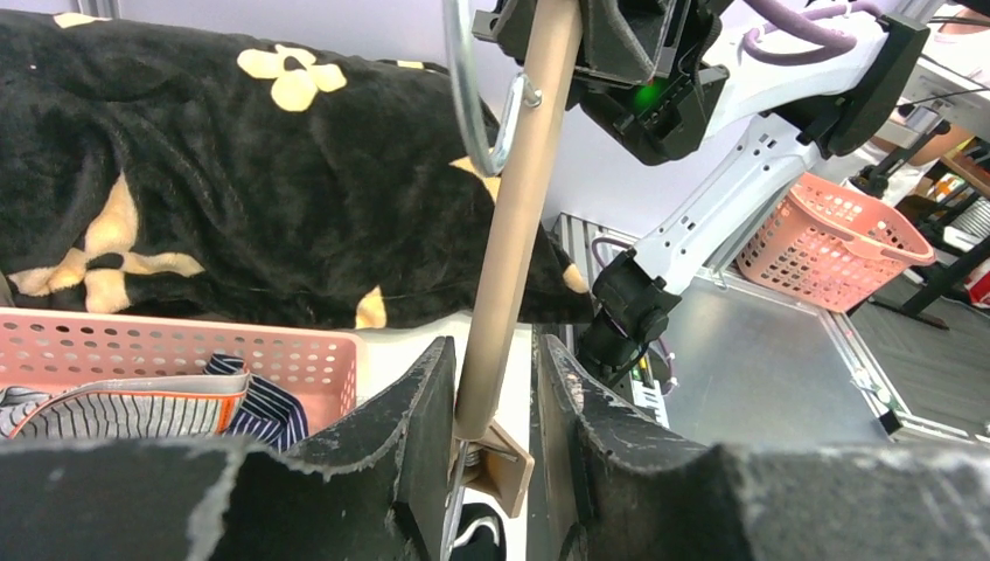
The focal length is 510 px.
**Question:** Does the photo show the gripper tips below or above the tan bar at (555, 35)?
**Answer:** Below

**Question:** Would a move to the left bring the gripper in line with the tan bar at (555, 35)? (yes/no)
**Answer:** No

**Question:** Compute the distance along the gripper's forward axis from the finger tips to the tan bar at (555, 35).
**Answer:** 4.9 centimeters

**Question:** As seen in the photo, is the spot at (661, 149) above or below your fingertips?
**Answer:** Above

